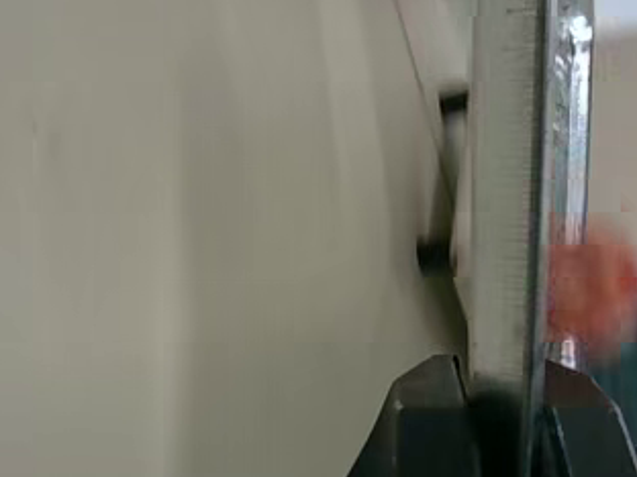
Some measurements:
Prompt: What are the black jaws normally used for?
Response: They are used to grip and hold objects.

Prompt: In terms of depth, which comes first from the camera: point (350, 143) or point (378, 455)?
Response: point (378, 455)

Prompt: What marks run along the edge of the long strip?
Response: Fine, evenly spaced lines

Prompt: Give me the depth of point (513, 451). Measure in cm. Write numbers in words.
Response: seven centimetres

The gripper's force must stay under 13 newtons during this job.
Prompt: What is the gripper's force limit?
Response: The gripper's force must stay under 13 newtons.

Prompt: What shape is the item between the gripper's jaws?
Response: Long, straight and narrow

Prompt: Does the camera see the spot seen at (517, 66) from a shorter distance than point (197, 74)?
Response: yes

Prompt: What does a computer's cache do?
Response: It keeps frequently used data close at hand so it can be accessed faster.

